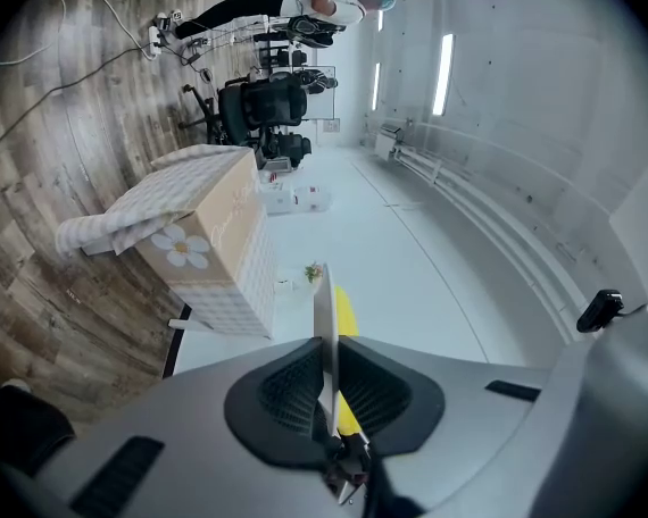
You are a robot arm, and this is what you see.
Of pixel x=189, y=248 and pixel x=214, y=347, which is a longer way from the camera?
(A) pixel x=214, y=347
(B) pixel x=189, y=248
A
Please verify whether the lens is less than 3.3 m from pixel x=438, y=165.
(A) Yes
(B) No
A
Is it the case that pixel x=412, y=227 lies farther from the camera than pixel x=441, y=325?
(A) Yes
(B) No
A
